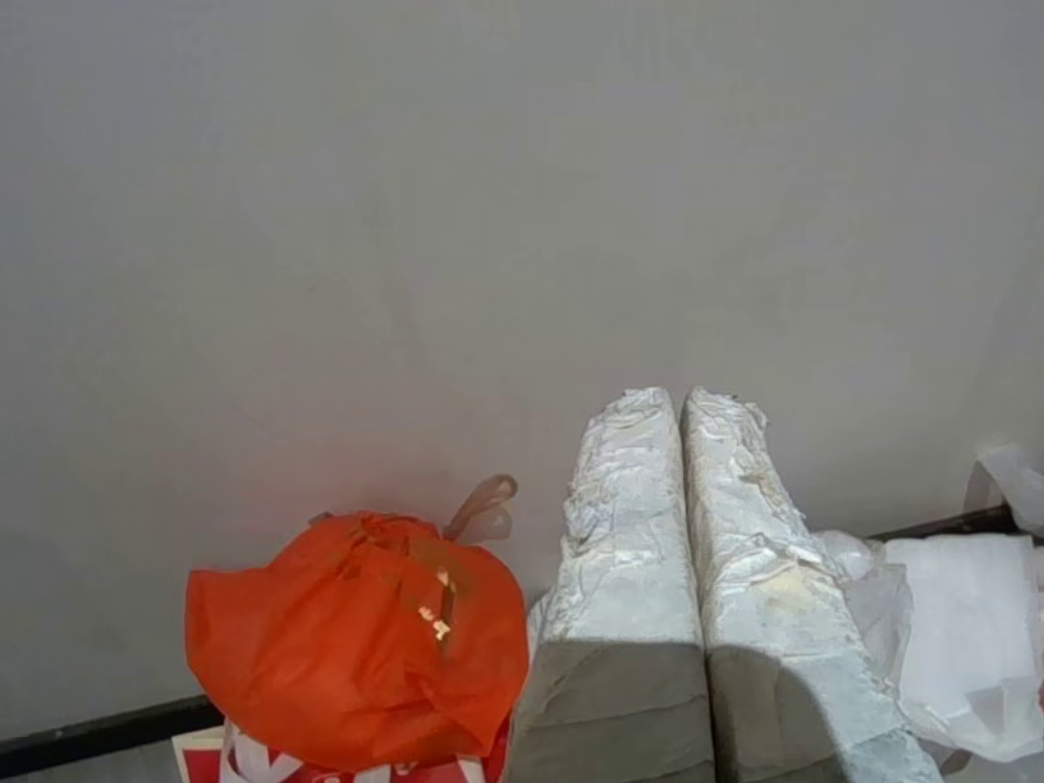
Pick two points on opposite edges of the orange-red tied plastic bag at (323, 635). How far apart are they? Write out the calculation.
Real span ≈ 24.1 cm
Edges: (188, 652), (522, 612)
Span in the image = √((522 − 188)² + (652 − 612)²) = 336 px
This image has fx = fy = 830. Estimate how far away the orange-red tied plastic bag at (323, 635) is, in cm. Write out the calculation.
Depth = focal length × real span / span in the image = 830 × 24.1 / 336 = 59.5 cm
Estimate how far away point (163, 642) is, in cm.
77.0
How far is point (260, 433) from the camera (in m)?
0.642
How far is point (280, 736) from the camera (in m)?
0.561
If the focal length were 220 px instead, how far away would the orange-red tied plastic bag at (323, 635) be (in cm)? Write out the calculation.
Depth = focal length × real span / span in the image = 220 × 24.1 / 336 = 15.8 cm
